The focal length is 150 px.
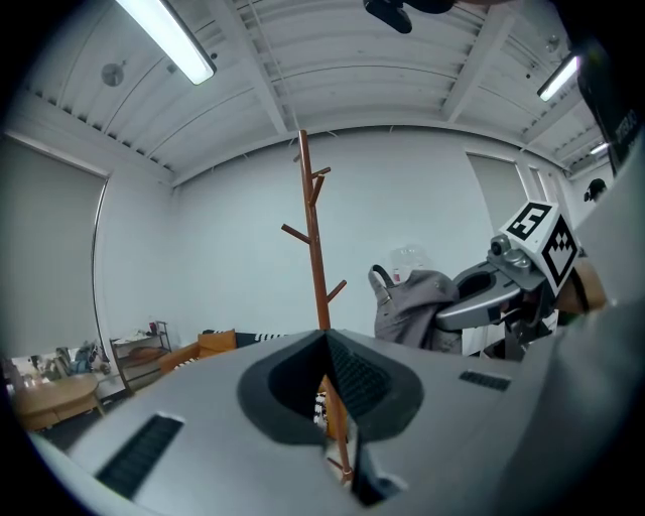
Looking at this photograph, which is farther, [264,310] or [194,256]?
[194,256]

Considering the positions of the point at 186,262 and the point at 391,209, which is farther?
the point at 186,262

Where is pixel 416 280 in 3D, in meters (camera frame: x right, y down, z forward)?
(0.127, 0.032, 0.188)

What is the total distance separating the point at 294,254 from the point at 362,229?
655 millimetres

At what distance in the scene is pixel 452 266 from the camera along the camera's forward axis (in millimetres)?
1165

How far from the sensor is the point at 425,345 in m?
0.146

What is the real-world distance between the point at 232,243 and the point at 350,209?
1.275m

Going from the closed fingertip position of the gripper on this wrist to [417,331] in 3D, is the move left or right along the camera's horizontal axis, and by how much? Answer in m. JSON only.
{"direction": "right", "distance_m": 0.098}

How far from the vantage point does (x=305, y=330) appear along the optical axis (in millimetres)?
1312

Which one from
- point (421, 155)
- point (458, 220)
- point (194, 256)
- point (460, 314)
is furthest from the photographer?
point (194, 256)

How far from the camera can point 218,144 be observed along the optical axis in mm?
1391

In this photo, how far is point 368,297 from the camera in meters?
1.255

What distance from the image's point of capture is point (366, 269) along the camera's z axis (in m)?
1.279

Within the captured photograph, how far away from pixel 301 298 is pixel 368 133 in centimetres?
190.2

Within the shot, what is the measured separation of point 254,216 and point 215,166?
44.33 inches

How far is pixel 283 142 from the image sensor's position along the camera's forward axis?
152.2 cm

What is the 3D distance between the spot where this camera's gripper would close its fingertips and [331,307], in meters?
1.249

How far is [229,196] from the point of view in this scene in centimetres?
155.6

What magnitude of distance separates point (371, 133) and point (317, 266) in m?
1.801

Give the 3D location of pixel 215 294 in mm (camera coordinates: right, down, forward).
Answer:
(-1226, 425, 1471)

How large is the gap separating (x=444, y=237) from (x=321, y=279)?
1.404 meters

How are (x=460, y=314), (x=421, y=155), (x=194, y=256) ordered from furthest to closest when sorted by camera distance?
(x=194, y=256) > (x=421, y=155) > (x=460, y=314)

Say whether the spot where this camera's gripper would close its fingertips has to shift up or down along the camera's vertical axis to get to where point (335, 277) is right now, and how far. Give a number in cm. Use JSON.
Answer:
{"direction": "down", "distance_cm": 12.6}

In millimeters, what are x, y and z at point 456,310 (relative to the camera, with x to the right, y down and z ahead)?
(139, 57, 125)

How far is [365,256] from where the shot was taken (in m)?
1.290

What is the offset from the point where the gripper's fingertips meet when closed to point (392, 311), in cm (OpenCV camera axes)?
(7.7, 1.5, 6.5)

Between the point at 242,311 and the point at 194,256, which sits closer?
the point at 242,311
